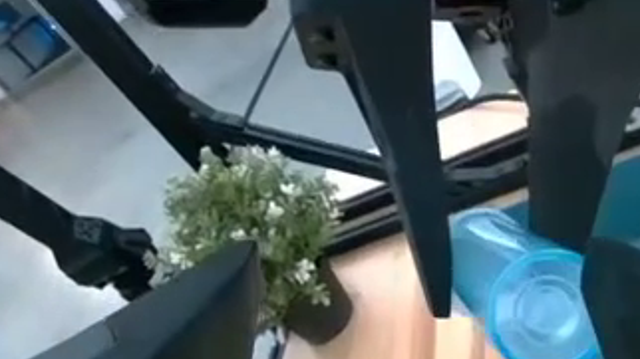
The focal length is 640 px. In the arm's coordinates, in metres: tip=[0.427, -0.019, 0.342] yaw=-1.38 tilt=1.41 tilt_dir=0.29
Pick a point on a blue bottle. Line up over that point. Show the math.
Blue bottle: at (537, 314)
Spot straight below the gripper: (466, 319)
Gap right in the image: about 0.011 m
Gap up in the image: about 0.000 m
Image right, in the arm's axes = (cos(yaw), sin(yaw)) = (cos(-1.38), sin(-1.38)) = (0.190, -0.982)
Image up, in the arm's axes = (-sin(yaw), cos(yaw)) = (0.982, 0.190)
Move = gap right * image right + gap up * image up = 0.011 * (0.190, -0.982) + 0.000 * (0.982, 0.190) = (0.002, -0.011) m
Target = tip + move = (0.427, -0.019) + (0.002, -0.011) = (0.429, -0.030) m
Length of the move = sqrt(0.002^2 + (-0.011)^2) = 0.011 m
Already lined up (within 0.02 m)? 0.011 < 0.02, so yes
